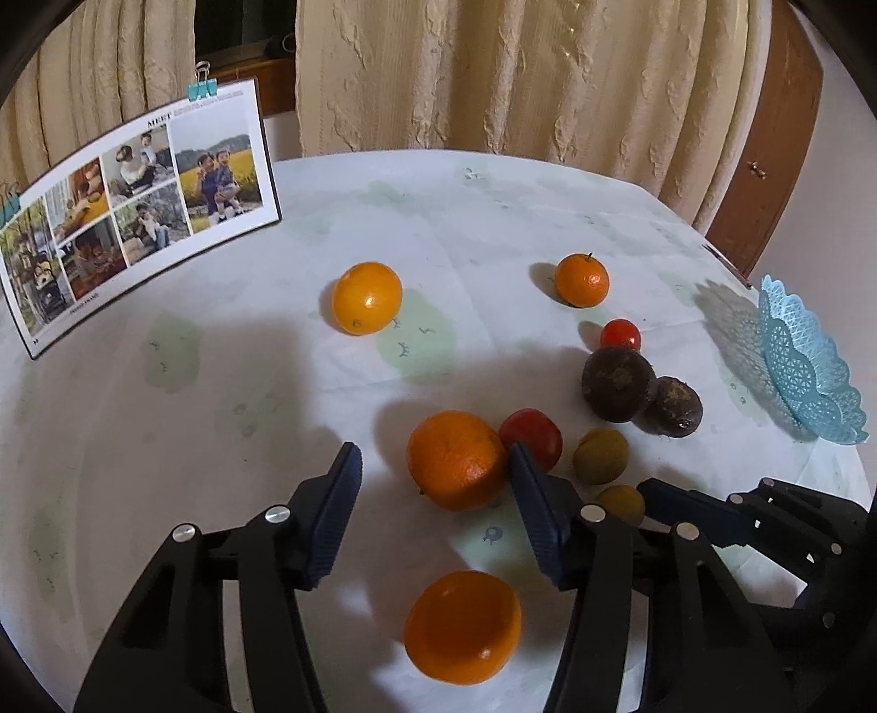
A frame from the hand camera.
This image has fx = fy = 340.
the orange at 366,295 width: 4.0 centimetres
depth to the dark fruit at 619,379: 15.0 centimetres
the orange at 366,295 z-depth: 16.3 centimetres
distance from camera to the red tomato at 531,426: 13.0 centimetres
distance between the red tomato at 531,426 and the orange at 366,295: 9.9 centimetres
